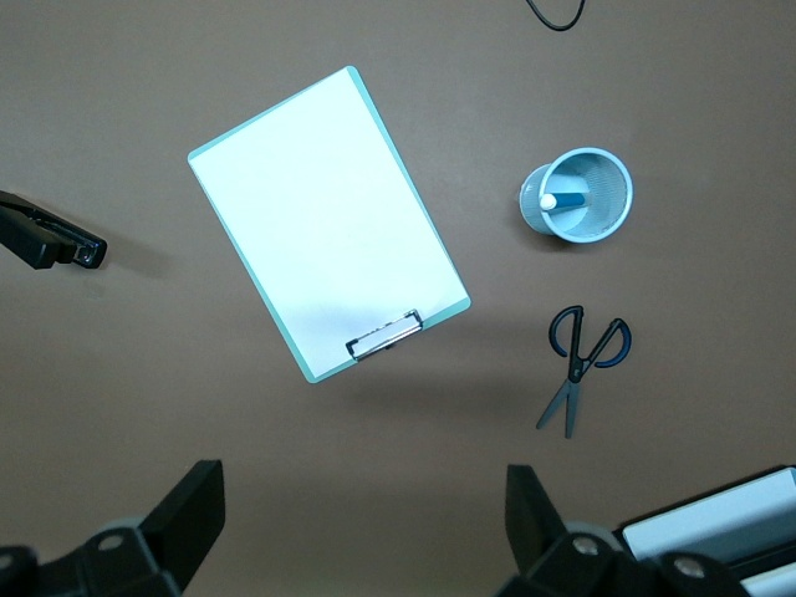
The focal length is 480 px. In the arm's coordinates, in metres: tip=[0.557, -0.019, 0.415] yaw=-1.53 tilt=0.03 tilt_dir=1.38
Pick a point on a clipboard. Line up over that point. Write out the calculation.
Clipboard: pixel (311, 192)
Going straight down, the gripper lands at: (400, 313)
Gap right in the picture ≈ -0.102 m
Gap up in the picture ≈ 0.144 m
Picture right, in the arm's axes = (cos(yaw), sin(yaw)) = (cos(-1.53), sin(-1.53)) = (0.041, -0.999)
Picture up, in the arm's axes = (-sin(yaw), cos(yaw)) = (0.999, 0.041)
Move = gap right × picture right + gap up × picture up = -0.102 × (0.041, -0.999) + 0.144 × (0.999, 0.041) = (0.140, 0.108) m
Target = tip + move = (0.557, -0.019) + (0.140, 0.108) = (0.697, 0.089) m
Length of the move = √(0.140² + 0.108²) = 0.177 m
Lined up already (within 0.02 m)? 0.177 ≥ 0.02, so no
